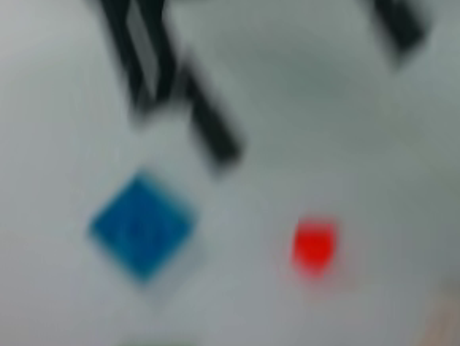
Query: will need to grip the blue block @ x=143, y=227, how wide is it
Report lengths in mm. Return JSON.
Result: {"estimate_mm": 34}
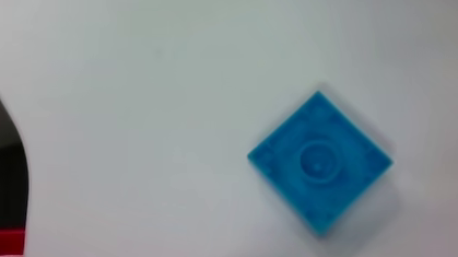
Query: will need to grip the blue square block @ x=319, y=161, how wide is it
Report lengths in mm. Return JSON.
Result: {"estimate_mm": 31}
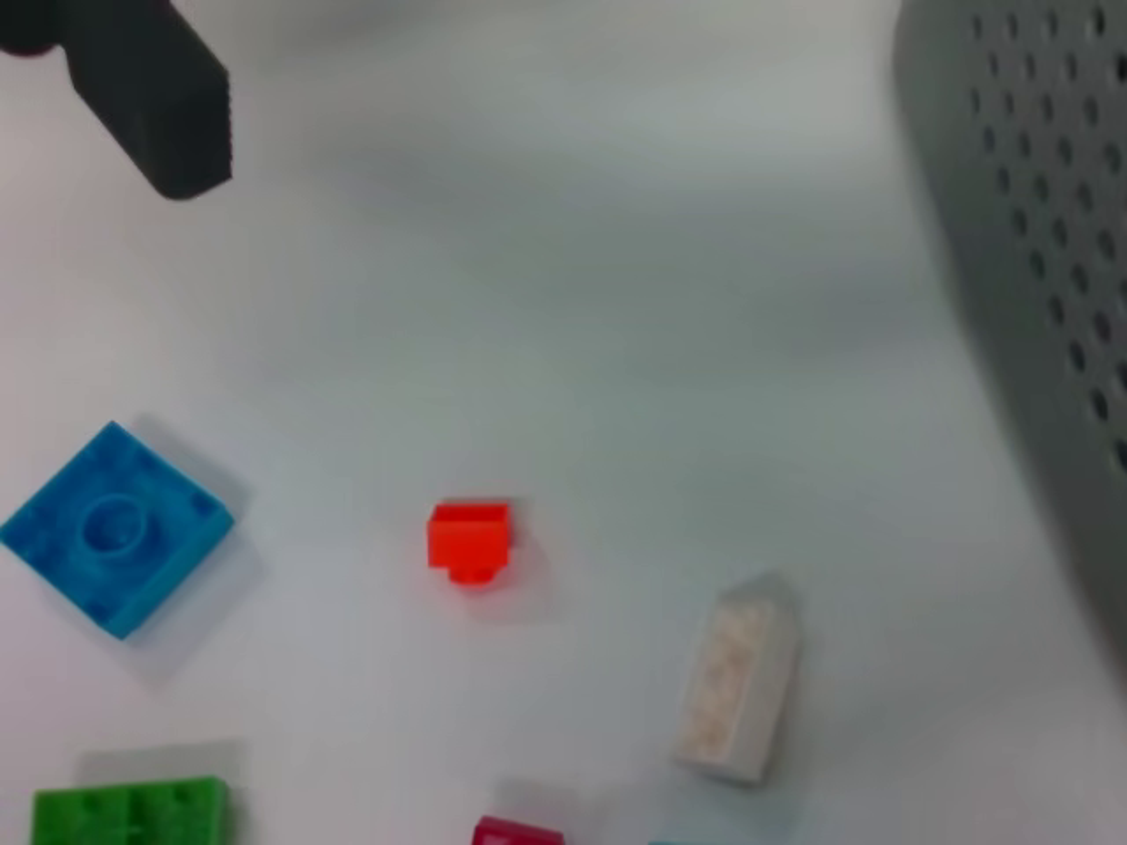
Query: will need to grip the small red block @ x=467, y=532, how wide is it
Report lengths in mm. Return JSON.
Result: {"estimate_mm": 16}
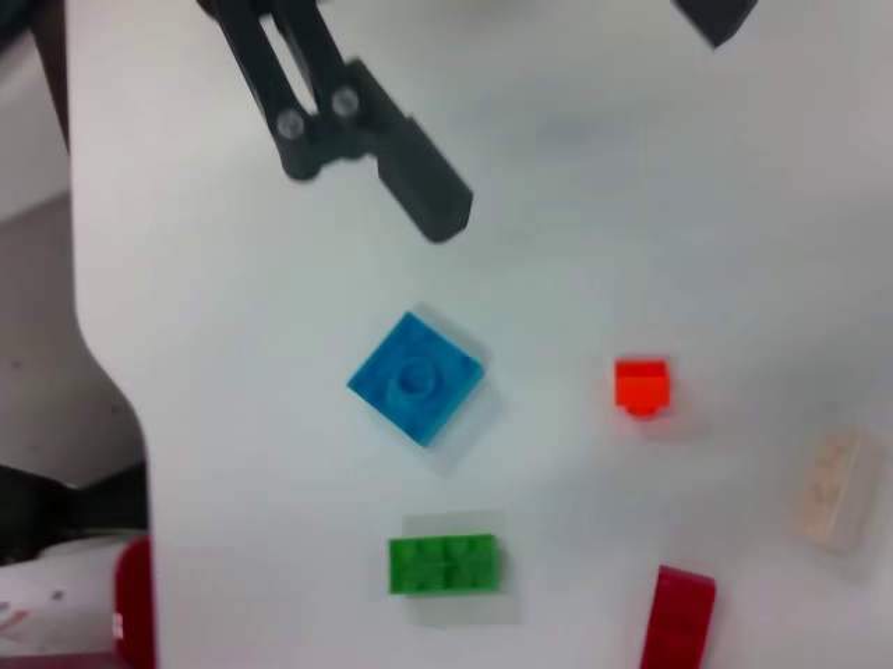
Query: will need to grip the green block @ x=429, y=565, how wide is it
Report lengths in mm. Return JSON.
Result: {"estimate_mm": 16}
